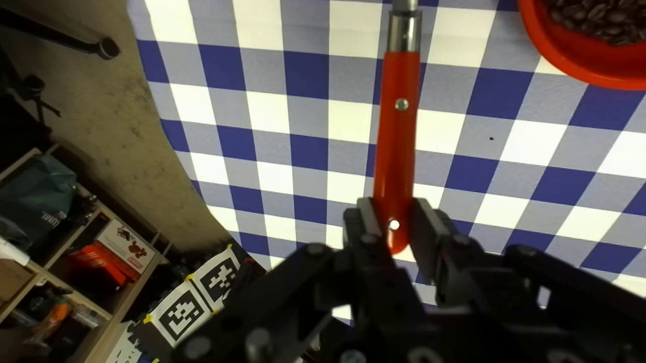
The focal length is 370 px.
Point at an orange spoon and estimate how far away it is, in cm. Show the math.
Location: (398, 131)
Edges: (378, 125), (416, 127)
Span in pixels = √((416 − 378)² + (127 − 125)²) = 38 px
Actual span ≈ 1.6 cm
Depth = focal length × actual span / span in pixels = 370 × 1.6 / 38 = 15.6 cm
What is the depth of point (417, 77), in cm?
15.1
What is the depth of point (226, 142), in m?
0.415
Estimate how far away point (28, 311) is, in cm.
152.0
